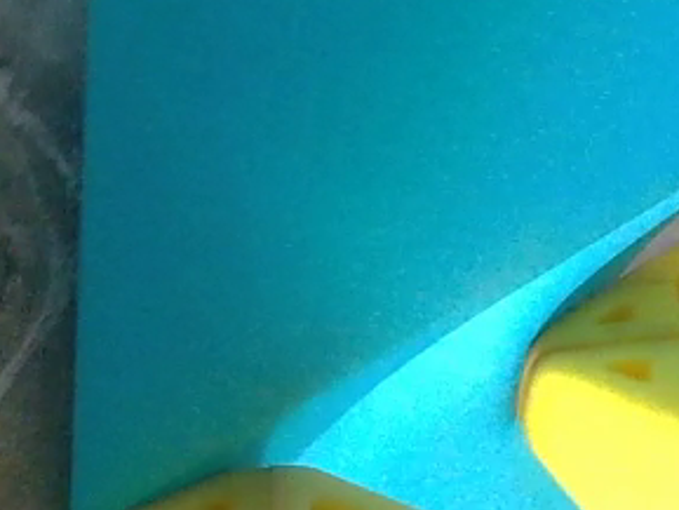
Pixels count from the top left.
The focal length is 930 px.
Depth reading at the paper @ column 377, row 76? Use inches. About 3.4 in.
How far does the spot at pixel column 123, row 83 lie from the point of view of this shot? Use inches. About 2.9 in.
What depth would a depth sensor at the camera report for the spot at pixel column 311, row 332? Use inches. About 3.5 in.
